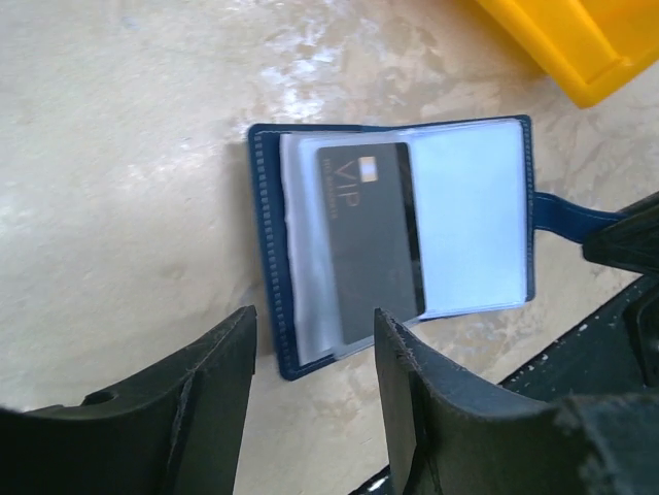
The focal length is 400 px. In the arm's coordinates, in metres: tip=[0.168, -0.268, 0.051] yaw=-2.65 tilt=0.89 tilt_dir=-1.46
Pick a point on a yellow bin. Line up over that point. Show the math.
Yellow bin: pixel (593, 43)
Spot straight below the gripper: (294, 307)
Offset right in the image ~ 0.152 m
Offset up in the image ~ 0.129 m
Image right, in the arm's axes = (cos(yaw), sin(yaw)) = (cos(-2.65), sin(-2.65)) = (-0.882, -0.472)
Image up, in the arm's axes = (-sin(yaw), cos(yaw)) = (0.472, -0.882)
Move = offset right * image right + offset up * image up = 0.152 * (-0.882, -0.472) + 0.129 * (0.472, -0.882) = (-0.073, -0.186) m
Target = tip + move = (0.168, -0.268) + (-0.073, -0.186) = (0.095, -0.454) m
Length of the move = sqrt((-0.073)**2 + (-0.186)**2) = 0.200 m
Lined up to begin with (within 0.02 m)? 0.200 >= 0.02, so no
